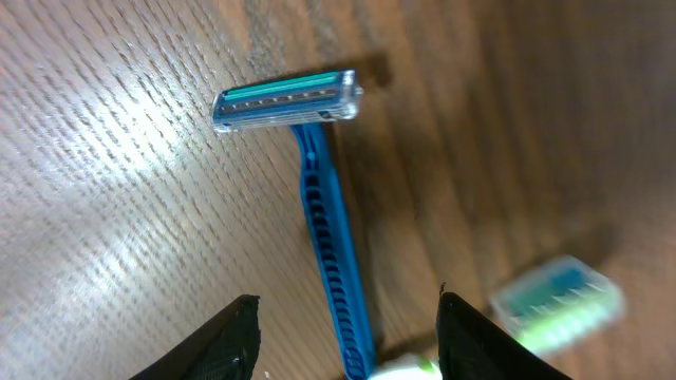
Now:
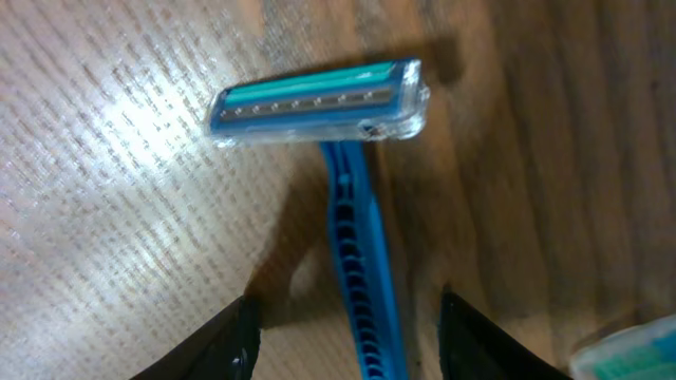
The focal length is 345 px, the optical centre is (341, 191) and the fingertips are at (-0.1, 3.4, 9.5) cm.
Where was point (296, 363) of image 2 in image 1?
[278, 311]
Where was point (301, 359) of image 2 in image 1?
[282, 307]
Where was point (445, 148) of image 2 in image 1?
[385, 133]
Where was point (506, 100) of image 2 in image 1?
[425, 98]
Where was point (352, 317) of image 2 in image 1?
[321, 263]
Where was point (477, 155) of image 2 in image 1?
[409, 138]
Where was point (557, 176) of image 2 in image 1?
[467, 154]
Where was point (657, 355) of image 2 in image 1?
[554, 289]
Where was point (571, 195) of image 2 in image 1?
[479, 167]
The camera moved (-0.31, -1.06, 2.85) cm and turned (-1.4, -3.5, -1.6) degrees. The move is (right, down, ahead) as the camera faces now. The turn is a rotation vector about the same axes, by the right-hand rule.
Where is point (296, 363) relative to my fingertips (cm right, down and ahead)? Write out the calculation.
Same point in image 1: (278, 311)
Lens distortion: small
Corrected for the turn = (278, 311) rotated by (1.4, 3.5, 1.6) degrees = (297, 299)
Parallax in y = 299 - 363 = -64 px
Pixels from centre = 299 - 191 = 108 px
Depth = (focal length * move down - pixels from centre * move ahead) / parallax = (345 * (-1.06) - 108 * 2.85) / (-64) = (-365.7 - 307.8) / (-64) = -673.5 / (-64) = 10.5 cm
Right of the camera = (x - centre x) * depth / focal length = (296 - 341) * 10.5 / 345 = -1.4 cm
Down from the camera = (y - centre y) * depth / focal length = (363 - 191) * 10.5 / 345 = 5.2 cm
From the fingertips = (right, down, depth) - fingertips = (-1.4, 5.2, 10.5) - (-0.1, 3.4, 9.5) = (-1.3, 1.8, 1.0) cm
Would the fingertips close on that exact spot? no
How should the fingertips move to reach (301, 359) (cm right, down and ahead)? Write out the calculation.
Same point in image 1: (282, 307)
Lens distortion: small
Corrected for the turn = (282, 307) rotated by (1.4, 3.5, 1.6) degrees = (301, 295)
Parallax in y = 295 - 359 = -64 px
Pixels from centre = 295 - 191 = 104 px
Depth = (focal length * move down - pixels from centre * move ahead) / parallax = (345 * (-1.06) - 104 * 2.85) / (-64) = (-365.7 - 296.4) / (-64) = -662.1 / (-64) = 10.3 cm
Right of the camera = (x - centre x) * depth / focal length = (301 - 341) * 10.3 / 345 = -1.2 cm
Down from the camera = (y - centre y) * depth / focal length = (359 - 191) * 10.3 / 345 = 5.0 cm
From the fingertips = (right, down, depth) - fingertips = (-1.2, 5.0, 10.3) - (-0.1, 3.4, 9.5) = (-1.1, 1.6, 0.8) cm
Would the fingertips close on that exact spot? no
